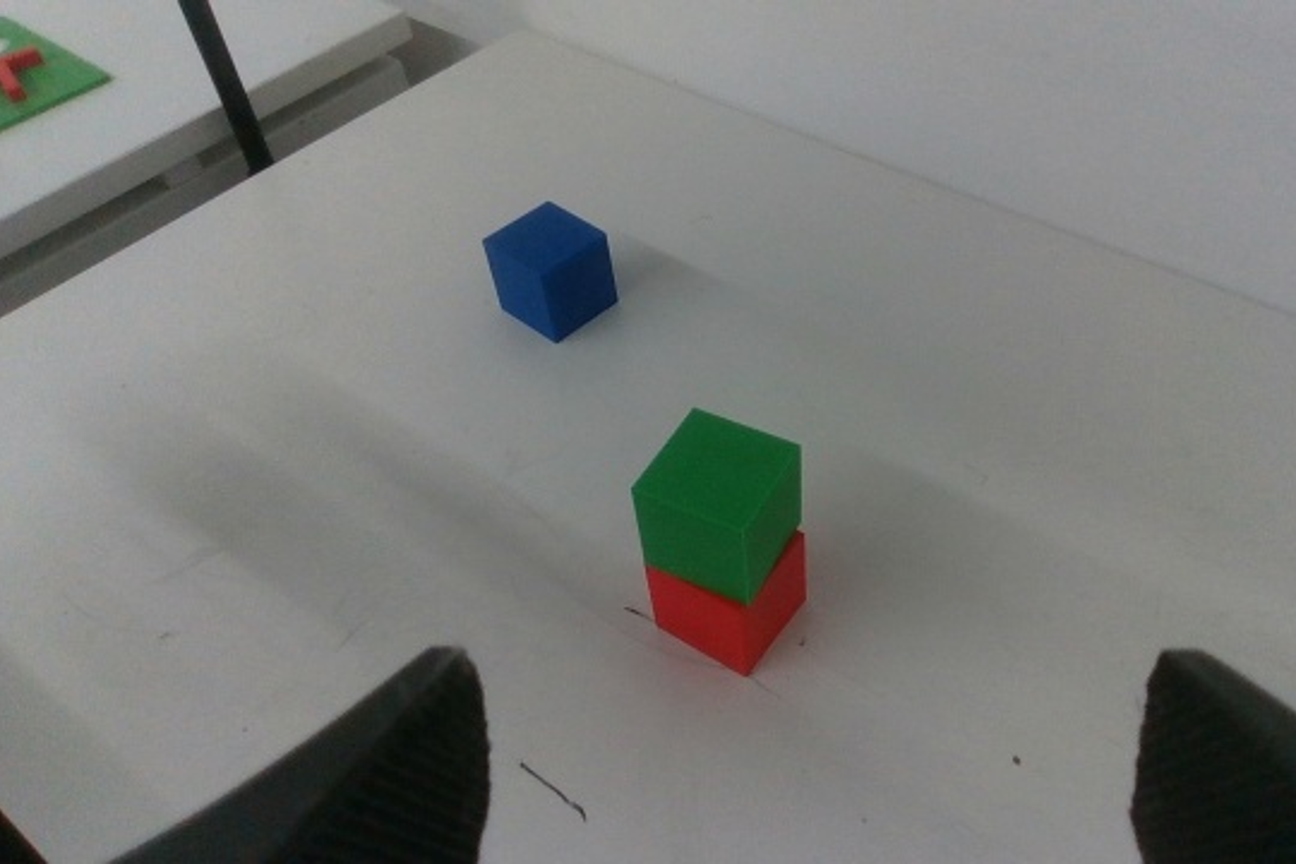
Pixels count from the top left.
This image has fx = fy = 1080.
<question>To reach the green cube near column 718, row 488 in this image, which way should the blue cube near column 548, row 250 go vertically?
Options: down | up</question>
<answer>down</answer>
<question>which way does the green cube near column 718, row 488 move in the image to get to the thin dark pole near column 248, row 128, up or down?
Options: up | down</question>
<answer>up</answer>
<question>With the wrist camera held in place, toward which side should the thin dark pole near column 248, row 128 be moved to centre it horizontally in the image?
Options: left | right</question>
<answer>right</answer>
<question>Relative to the thin dark pole near column 248, row 128, is the green cube near column 718, row 488 closer to or farther from the camera?
Options: farther | closer</question>
<answer>closer</answer>
<question>To reach the thin dark pole near column 248, row 128, does the blue cube near column 548, row 250 need to go left or right, judging by the image?
Options: right | left</question>
<answer>left</answer>
